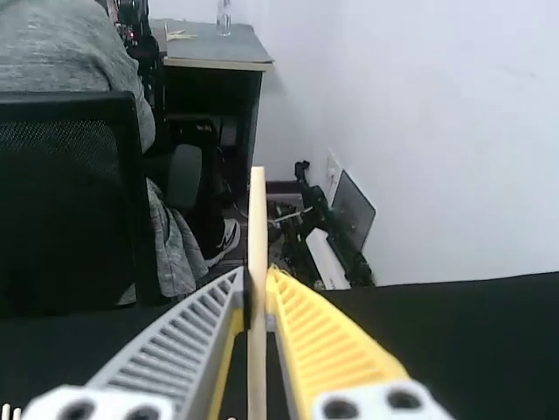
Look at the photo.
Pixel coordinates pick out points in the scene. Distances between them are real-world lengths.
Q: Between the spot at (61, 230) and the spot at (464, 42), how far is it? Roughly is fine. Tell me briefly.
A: roughly 87 cm
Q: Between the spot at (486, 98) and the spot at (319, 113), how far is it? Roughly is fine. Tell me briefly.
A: roughly 87 cm
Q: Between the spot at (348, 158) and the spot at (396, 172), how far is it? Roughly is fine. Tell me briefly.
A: roughly 29 cm
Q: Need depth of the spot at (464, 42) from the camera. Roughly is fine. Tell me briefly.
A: 87 cm, roughly.
